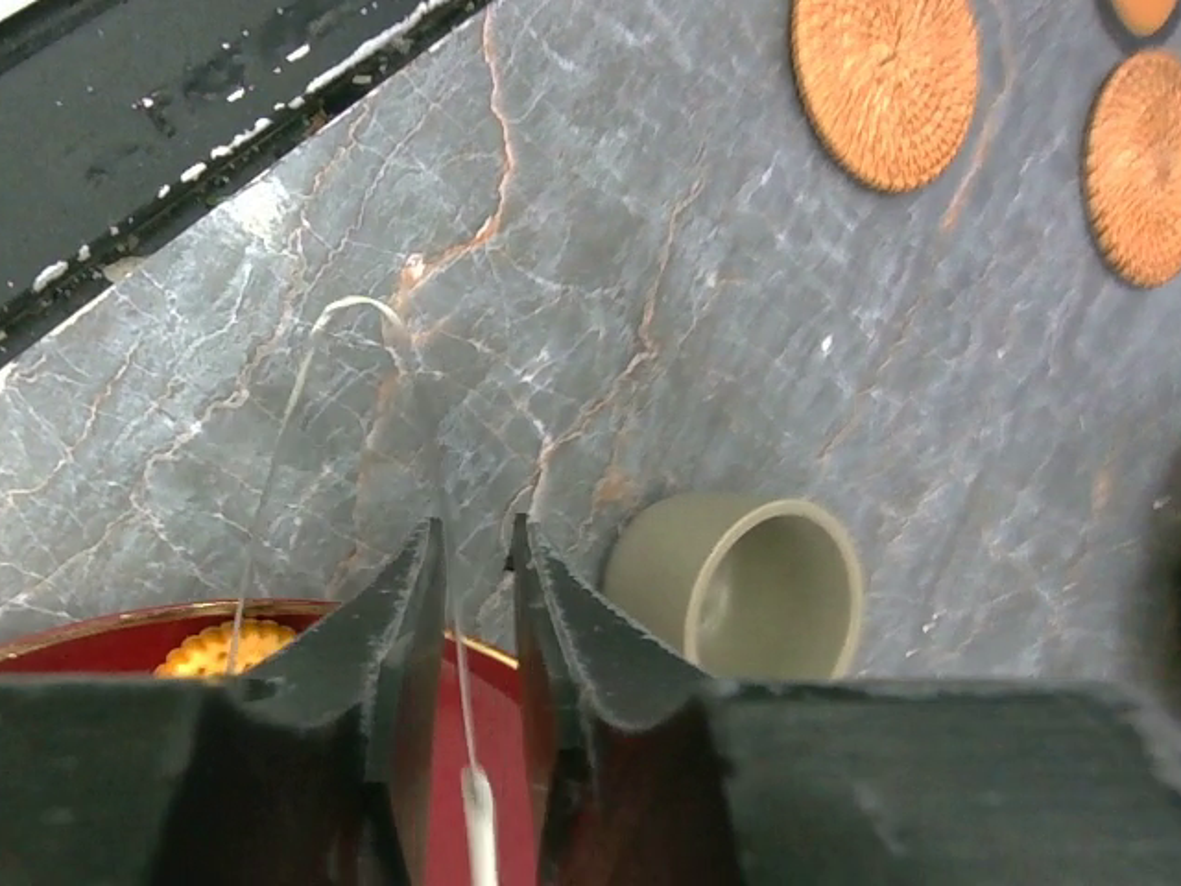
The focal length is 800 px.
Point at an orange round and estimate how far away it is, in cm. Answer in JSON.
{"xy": [1148, 189], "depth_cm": 37.3}
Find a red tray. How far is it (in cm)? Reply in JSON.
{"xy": [117, 645], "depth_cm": 17.3}
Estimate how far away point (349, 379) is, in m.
0.215
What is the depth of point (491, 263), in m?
0.231
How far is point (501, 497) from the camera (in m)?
0.237
